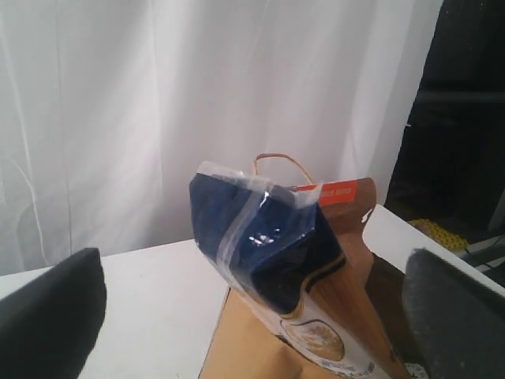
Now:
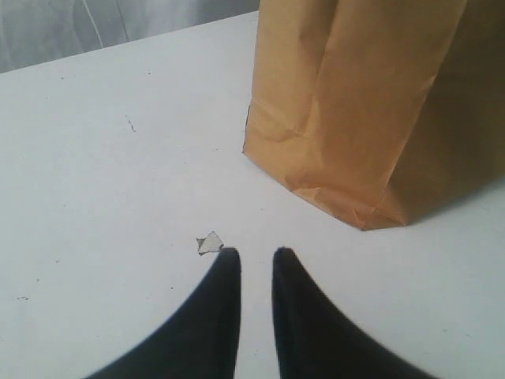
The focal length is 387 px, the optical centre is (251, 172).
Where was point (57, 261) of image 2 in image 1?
out of view
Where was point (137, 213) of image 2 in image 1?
out of view
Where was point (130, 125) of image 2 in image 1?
out of view
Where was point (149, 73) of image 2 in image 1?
hidden
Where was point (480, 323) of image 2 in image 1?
out of view
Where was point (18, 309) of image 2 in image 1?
out of view
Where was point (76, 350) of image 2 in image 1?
out of view
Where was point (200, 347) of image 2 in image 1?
on the gripper
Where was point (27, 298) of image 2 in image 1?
out of view
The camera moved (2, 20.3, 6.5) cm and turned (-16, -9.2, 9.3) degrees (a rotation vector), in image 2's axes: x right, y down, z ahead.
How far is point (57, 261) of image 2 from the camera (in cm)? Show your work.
In image 1: out of view, so can't triangulate
Depth by eye ~ 30.7 cm
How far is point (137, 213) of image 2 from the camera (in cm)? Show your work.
In image 1: out of view, so can't triangulate
Depth by eye ~ 34.2 cm
